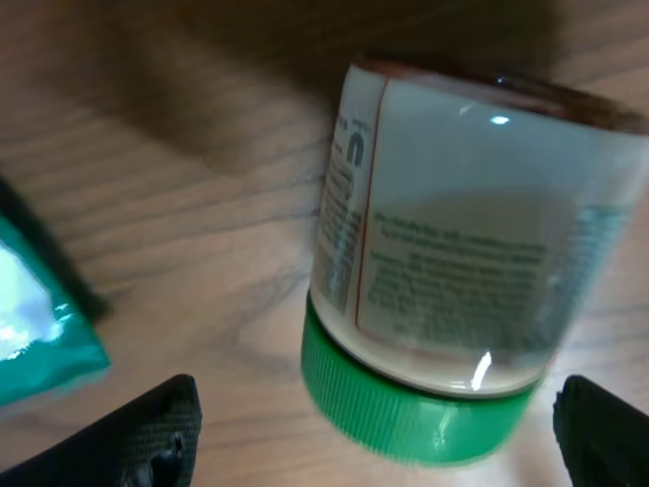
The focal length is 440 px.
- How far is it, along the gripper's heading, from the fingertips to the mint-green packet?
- The mint-green packet: 5.2 cm.
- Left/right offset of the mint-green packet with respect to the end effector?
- From here, 12.6 cm left.
